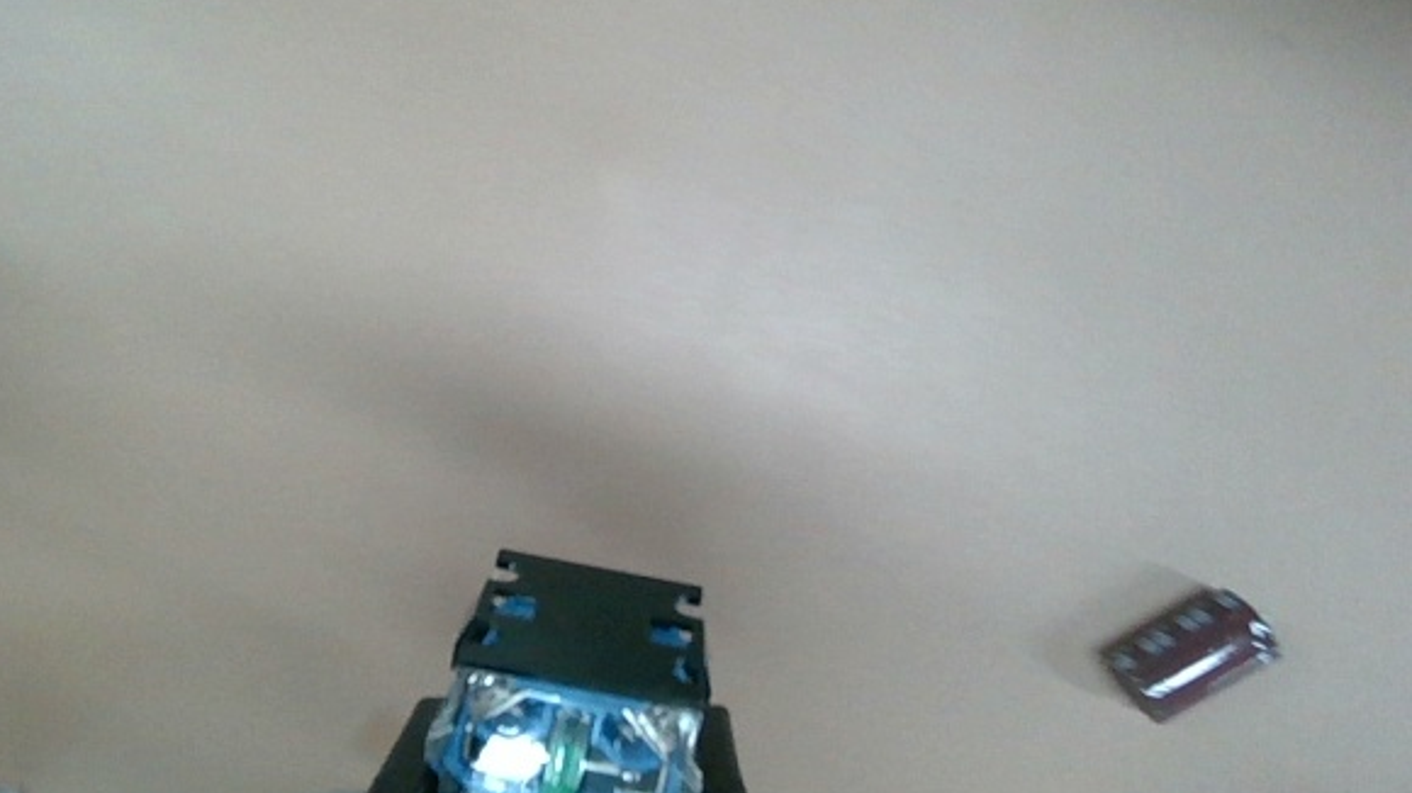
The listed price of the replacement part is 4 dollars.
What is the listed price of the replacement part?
4 dollars

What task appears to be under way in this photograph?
A gripper appears to be picking up or moving a small electrical component.

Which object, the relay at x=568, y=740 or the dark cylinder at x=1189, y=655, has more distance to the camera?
dark cylinder

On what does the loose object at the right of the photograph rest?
On a plain, pale surface

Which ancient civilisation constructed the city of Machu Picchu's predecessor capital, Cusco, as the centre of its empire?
The Inca civilisation

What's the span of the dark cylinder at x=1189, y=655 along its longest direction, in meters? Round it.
0.05

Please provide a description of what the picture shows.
The picture shows a clear-cased component with a black base and blue parts inside held between dark gripper jaws, with a dark reddish-brown cylinder lying to the right on a plain, pale surface.

